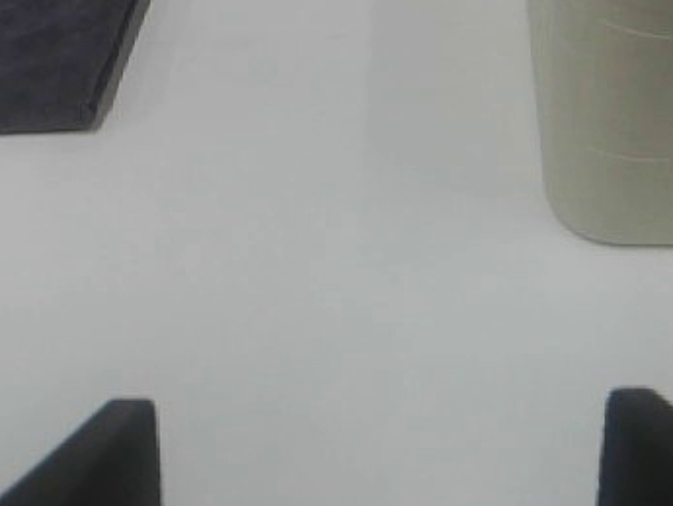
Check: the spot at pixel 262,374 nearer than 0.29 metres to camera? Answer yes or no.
No

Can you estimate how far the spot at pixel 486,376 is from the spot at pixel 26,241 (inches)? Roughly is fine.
Around 9 inches, point to point.

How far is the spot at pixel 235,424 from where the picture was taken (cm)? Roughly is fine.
40 centimetres from the camera.

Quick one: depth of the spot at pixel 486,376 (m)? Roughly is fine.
0.41 metres from the camera.

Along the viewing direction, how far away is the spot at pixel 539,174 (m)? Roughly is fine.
About 0.47 metres.

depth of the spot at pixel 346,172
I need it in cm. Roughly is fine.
48 centimetres.

